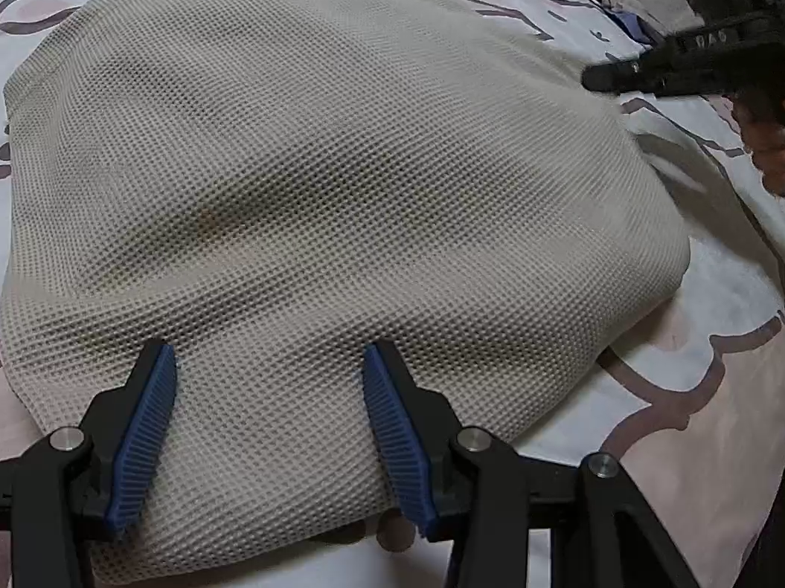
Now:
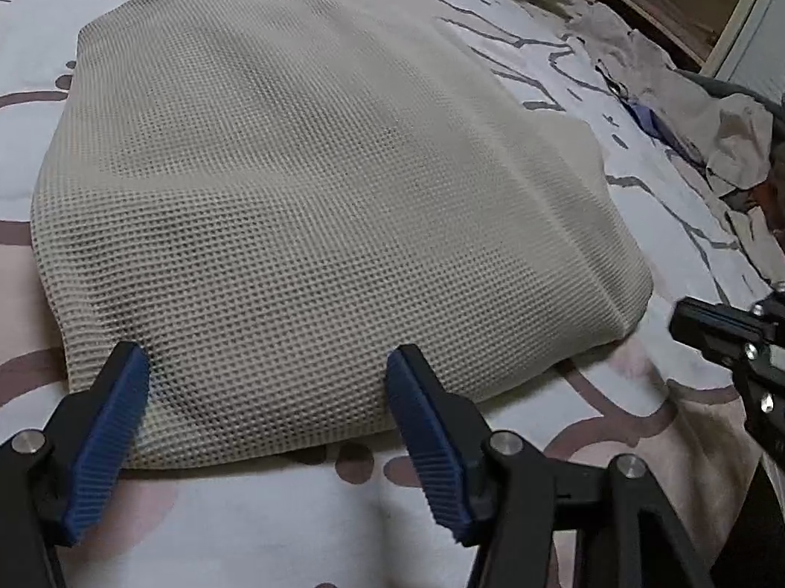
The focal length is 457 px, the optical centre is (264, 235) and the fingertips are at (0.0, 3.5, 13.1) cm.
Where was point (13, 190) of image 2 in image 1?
out of view
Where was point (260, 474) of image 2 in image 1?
[299, 566]
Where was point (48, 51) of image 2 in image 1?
out of view
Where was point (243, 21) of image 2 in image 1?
[175, 28]
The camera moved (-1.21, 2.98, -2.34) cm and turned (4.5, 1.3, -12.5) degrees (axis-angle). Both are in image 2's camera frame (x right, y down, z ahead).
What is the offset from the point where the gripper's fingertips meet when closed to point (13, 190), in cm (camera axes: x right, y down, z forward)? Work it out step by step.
In image 1: out of view, so can't triangulate
Estimated depth ≈ 16.3 cm
Right of the camera ≈ -10.0 cm
Down from the camera ≈ -1.8 cm
Offset = (right, down, depth) - fingertips = (-10.0, -1.8, 16.3) - (0.0, 3.5, 13.1) = (-10.0, -5.3, 3.2) cm
Between the fingers? no
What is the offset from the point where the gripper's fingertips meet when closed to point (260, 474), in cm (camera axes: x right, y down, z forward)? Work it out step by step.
In image 1: (299, 566)
Lens distortion: too large to triangulate
Estimated depth ≈ 11.4 cm
Right of the camera ≈ -0.1 cm
Down from the camera ≈ 6.6 cm
Offset = (right, down, depth) - fingertips = (-0.1, 6.6, 11.4) - (0.0, 3.5, 13.1) = (-0.1, 3.1, -1.7) cm
Between the fingers? no
